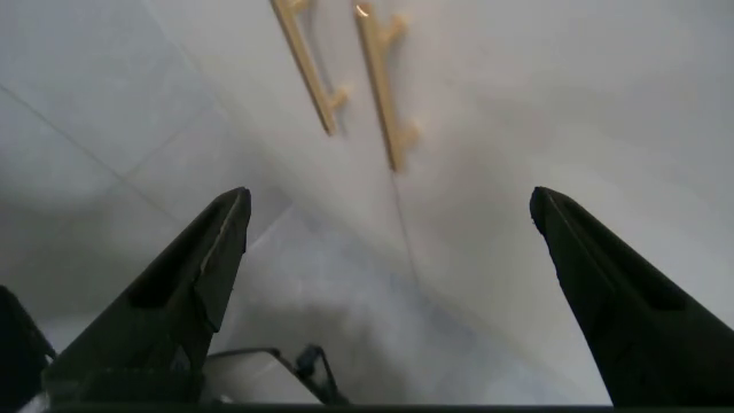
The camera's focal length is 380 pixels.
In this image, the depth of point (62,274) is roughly 656 mm.
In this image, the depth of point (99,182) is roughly 609 mm.
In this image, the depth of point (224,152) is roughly 759 mm.
